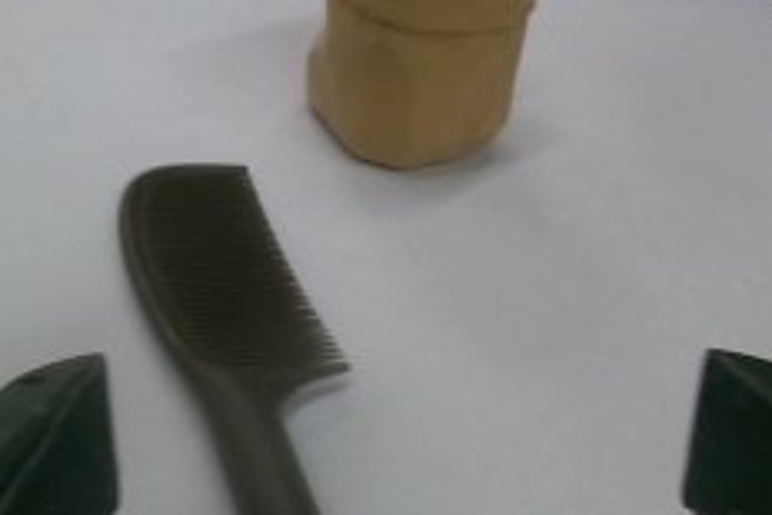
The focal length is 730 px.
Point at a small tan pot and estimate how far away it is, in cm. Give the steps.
Location: (414, 54)
Edges: (325, 28), (514, 68)
Size in pixels = √((514 − 325)² + (68 − 28)²) = 193 px
Actual size ≈ 7.3 cm
Depth = focal length × actual size ÷ size in pixels = 730 × 7.3 ÷ 193 = 27.6 cm
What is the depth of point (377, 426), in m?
0.21
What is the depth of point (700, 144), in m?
0.36
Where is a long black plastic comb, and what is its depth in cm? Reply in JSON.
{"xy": [234, 320], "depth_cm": 21.9}
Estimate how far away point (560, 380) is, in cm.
23.5
